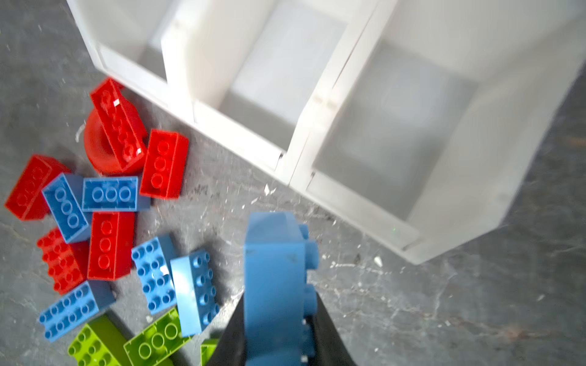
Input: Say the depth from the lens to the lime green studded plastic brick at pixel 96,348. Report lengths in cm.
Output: That's 20.1 cm.
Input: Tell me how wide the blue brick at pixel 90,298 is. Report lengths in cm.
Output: Looks like 3.3 cm.
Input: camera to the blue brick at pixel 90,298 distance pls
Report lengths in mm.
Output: Roughly 210 mm.
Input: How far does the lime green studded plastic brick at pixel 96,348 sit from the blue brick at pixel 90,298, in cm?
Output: Somewhere around 4.6 cm.
